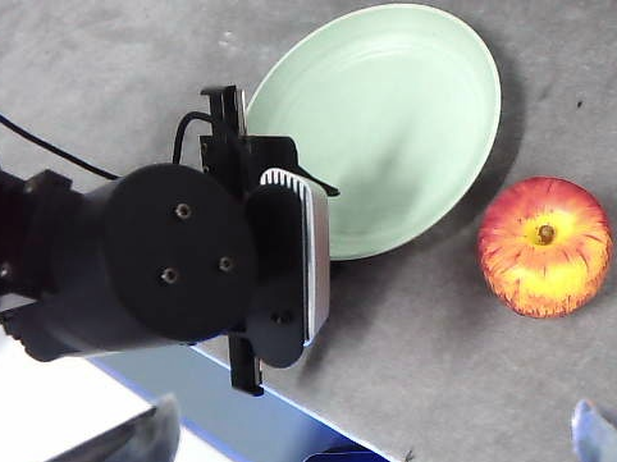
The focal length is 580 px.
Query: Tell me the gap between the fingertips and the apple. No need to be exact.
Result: 183 mm
